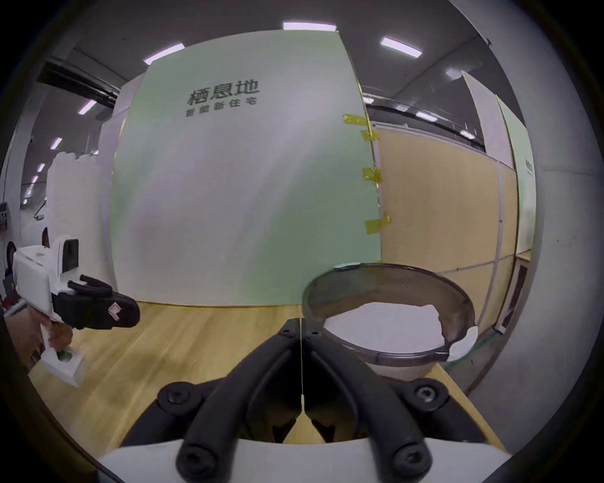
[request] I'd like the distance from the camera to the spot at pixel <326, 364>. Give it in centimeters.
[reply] 6.4 cm
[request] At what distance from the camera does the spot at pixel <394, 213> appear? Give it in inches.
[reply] 24.2 in
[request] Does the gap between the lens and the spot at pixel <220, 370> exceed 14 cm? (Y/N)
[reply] Y
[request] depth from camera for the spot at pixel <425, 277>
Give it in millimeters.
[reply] 413 mm
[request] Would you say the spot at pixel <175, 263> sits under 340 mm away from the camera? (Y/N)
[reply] N
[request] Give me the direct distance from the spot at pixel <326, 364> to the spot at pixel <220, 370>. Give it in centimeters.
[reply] 38.1 cm
